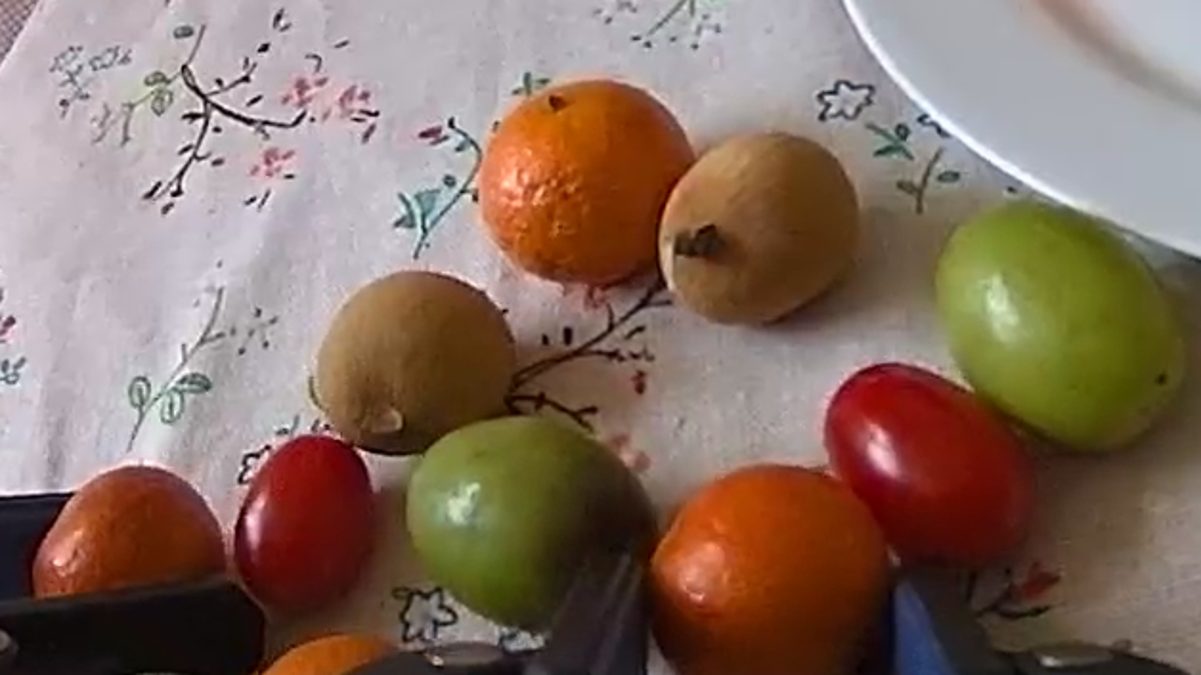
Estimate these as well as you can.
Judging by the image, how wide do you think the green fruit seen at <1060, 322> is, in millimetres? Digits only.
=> 35
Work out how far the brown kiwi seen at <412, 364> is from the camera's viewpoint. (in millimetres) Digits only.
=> 202
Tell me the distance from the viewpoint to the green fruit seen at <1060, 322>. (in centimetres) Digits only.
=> 16.9
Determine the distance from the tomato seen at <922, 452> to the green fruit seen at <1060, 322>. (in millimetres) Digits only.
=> 23
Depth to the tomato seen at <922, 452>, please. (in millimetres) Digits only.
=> 167
